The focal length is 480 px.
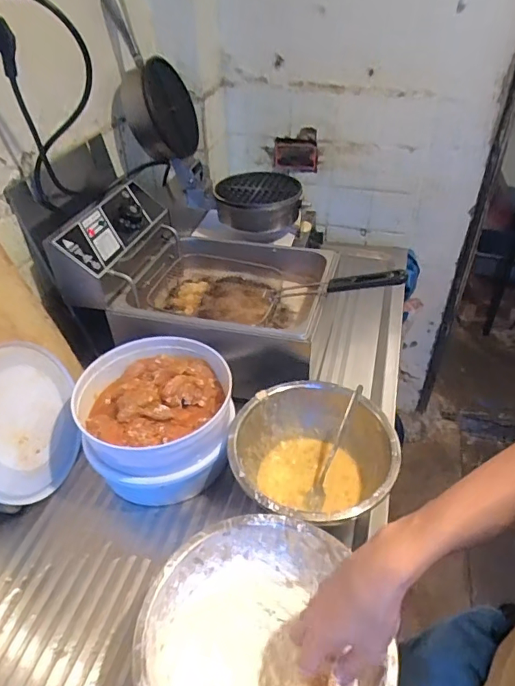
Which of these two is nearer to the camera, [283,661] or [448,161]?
[283,661]

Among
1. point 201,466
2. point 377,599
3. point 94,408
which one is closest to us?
point 377,599

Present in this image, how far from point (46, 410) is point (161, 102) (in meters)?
0.580

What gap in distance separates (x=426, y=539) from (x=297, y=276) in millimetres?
583

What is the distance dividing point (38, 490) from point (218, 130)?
2.928 ft

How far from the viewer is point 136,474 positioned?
0.599 meters

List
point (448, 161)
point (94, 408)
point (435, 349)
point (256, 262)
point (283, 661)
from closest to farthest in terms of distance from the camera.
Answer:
1. point (283, 661)
2. point (94, 408)
3. point (256, 262)
4. point (448, 161)
5. point (435, 349)

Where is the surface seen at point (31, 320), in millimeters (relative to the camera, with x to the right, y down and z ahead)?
(-326, -33, 687)

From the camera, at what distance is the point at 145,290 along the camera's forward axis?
0.797 m

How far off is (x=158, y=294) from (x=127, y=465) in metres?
0.374

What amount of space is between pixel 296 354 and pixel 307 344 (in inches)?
1.70

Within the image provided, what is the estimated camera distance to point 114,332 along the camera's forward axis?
2.477ft

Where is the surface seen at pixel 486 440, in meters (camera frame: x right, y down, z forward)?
(0.867, 0.369, 1.803)

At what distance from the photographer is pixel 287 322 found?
2.710ft

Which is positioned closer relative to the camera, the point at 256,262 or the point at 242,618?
the point at 242,618

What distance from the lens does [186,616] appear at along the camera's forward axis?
538 millimetres

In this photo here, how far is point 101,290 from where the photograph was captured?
742mm

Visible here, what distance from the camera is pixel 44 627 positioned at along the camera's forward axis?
55.1 centimetres

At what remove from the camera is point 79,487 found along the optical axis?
683mm

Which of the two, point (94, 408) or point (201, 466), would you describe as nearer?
point (201, 466)

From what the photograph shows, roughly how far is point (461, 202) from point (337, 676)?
1.174 m

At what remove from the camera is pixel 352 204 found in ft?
4.140

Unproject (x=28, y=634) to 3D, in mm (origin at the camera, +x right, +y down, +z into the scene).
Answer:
(-262, 334, 545)
